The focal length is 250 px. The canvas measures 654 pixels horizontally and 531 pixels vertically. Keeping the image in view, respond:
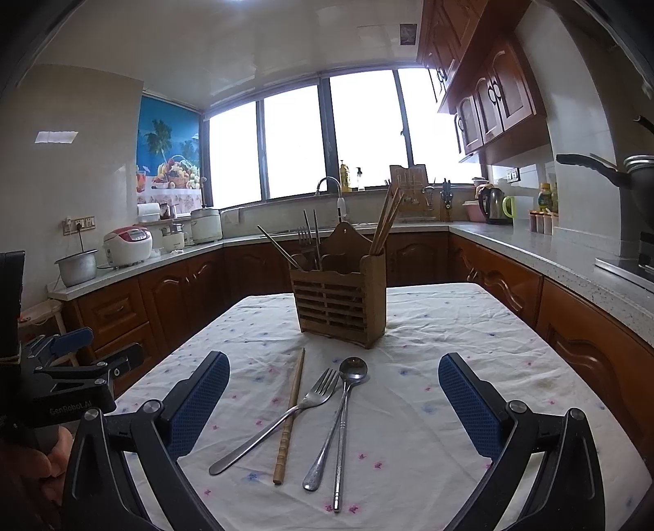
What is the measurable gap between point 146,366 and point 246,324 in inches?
36.23

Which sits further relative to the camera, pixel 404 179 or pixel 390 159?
pixel 390 159

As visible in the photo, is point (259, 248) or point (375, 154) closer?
point (259, 248)

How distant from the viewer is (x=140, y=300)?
954mm

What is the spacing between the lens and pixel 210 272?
58.98 inches

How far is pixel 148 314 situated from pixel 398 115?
2.30 metres

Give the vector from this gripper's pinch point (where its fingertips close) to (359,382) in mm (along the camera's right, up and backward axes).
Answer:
(33, -90, -162)

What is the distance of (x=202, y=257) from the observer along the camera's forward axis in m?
1.43

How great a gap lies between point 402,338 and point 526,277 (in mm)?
360

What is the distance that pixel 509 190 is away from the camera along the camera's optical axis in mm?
1358

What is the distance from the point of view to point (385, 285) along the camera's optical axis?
391 millimetres

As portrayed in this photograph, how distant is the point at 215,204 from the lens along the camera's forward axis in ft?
7.74

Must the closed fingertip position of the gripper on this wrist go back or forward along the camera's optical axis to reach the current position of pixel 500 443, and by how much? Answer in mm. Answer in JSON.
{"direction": "back", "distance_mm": 78}

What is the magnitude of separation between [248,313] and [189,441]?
20.29 inches

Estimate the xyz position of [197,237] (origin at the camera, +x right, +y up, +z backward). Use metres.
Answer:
(-1.093, 0.341, -1.821)

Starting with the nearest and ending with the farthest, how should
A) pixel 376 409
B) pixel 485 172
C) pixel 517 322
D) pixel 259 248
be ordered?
pixel 376 409
pixel 517 322
pixel 259 248
pixel 485 172

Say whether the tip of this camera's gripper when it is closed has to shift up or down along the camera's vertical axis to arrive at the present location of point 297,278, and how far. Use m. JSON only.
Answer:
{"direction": "up", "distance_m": 0.038}

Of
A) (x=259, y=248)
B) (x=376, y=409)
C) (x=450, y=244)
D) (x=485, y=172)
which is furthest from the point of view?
(x=485, y=172)

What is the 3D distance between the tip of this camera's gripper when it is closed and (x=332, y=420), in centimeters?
15.2

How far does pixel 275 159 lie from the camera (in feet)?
6.98

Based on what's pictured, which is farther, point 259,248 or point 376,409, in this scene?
point 259,248

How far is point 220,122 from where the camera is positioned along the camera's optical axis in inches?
82.99

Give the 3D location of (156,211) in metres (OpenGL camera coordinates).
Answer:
(-1.364, 0.531, -1.565)

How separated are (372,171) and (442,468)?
2.11 m

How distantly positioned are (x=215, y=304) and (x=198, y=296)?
0.577 ft

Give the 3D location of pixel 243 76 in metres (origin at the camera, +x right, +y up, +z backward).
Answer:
(-0.803, 1.854, -1.635)

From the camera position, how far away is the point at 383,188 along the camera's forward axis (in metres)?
1.88
